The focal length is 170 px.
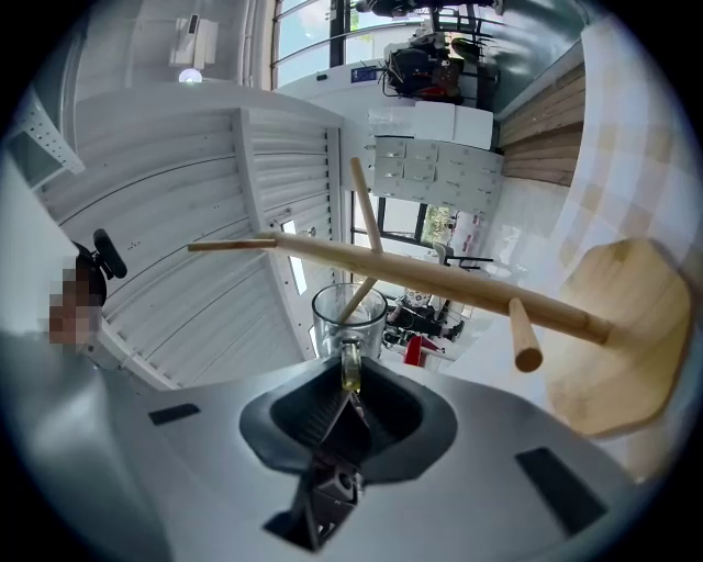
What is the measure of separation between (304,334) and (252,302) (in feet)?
6.307

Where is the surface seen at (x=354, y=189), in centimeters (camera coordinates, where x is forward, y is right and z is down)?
(308.8, 7.8, -177.8)

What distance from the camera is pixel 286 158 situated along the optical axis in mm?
2044

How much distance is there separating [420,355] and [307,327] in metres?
3.013

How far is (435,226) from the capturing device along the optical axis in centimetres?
303.6

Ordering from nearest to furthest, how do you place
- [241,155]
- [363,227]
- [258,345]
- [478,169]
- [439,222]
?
[241,155] < [478,169] < [258,345] < [439,222] < [363,227]

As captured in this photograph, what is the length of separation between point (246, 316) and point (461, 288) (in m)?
2.694

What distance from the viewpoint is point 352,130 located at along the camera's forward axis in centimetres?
241.0

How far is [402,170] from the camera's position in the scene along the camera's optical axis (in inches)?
84.02

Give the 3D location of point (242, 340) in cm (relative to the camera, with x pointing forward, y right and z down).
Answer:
(217.2, -164.3, 95.7)

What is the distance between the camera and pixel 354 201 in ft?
11.586

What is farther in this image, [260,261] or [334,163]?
[334,163]

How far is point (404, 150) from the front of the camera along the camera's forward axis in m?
1.958

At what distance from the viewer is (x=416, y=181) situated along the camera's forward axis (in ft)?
7.005

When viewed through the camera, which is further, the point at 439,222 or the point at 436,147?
the point at 439,222

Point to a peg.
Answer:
(354, 302)

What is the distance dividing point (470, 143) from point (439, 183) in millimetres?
706

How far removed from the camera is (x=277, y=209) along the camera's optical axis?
222.3 cm
